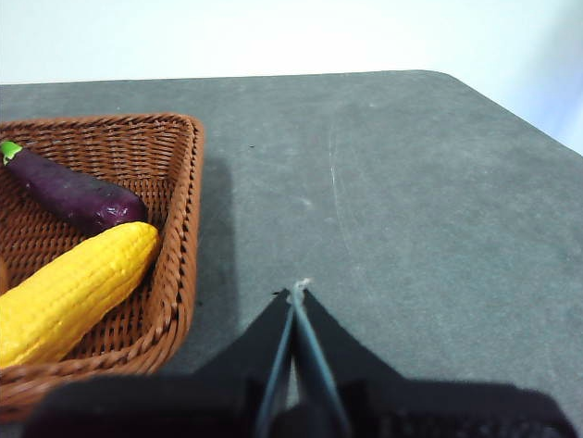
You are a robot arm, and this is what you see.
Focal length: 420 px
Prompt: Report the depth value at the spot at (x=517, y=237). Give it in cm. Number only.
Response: 34.8

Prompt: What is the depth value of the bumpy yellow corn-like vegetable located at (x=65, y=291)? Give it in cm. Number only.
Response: 22.2

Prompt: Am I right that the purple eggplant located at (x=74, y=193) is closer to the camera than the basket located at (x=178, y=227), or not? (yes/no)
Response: No.

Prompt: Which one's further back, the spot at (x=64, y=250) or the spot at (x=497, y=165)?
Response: spot at (x=497, y=165)

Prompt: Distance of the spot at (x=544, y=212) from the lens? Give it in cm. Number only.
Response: 37.8

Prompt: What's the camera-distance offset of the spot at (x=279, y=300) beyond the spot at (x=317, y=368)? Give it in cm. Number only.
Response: 2.5

